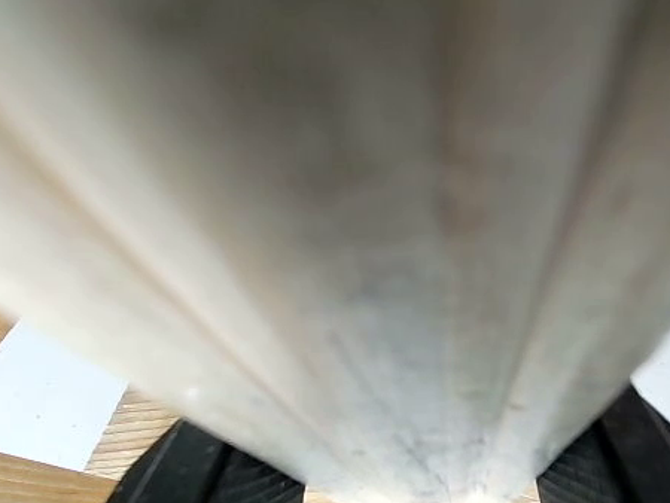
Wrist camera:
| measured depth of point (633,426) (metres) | 0.054 |
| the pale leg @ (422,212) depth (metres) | 0.042 |
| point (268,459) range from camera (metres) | 0.068 |
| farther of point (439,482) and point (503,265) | point (439,482) |
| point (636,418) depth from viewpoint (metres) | 0.055 |
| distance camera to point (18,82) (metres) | 0.044 |
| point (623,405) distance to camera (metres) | 0.058 |
